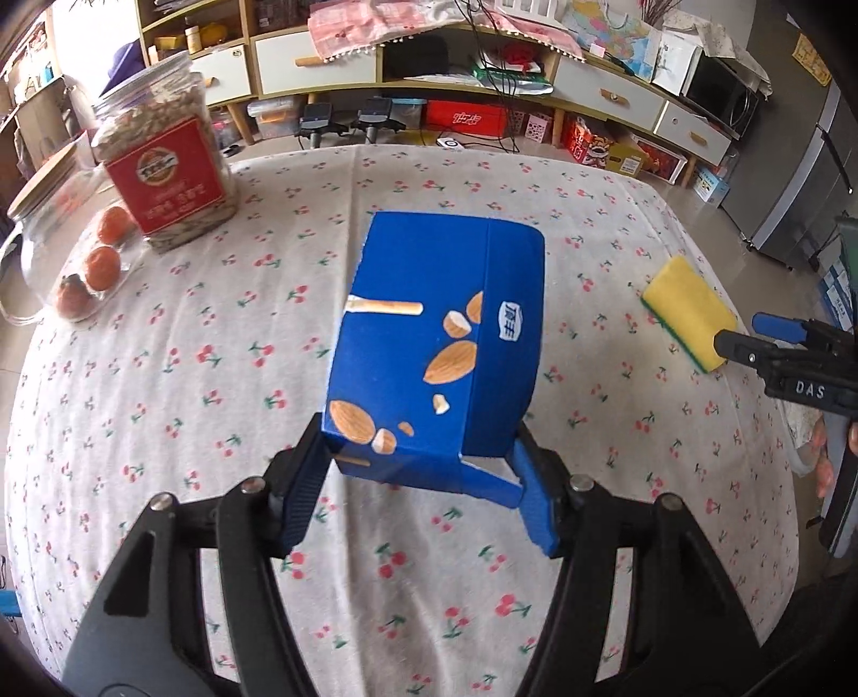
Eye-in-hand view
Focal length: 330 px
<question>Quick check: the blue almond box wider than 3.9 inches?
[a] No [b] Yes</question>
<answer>a</answer>
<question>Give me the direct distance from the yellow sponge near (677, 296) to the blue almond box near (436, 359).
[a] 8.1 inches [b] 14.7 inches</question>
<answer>a</answer>
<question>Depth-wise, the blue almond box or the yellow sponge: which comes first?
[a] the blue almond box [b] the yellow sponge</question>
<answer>a</answer>
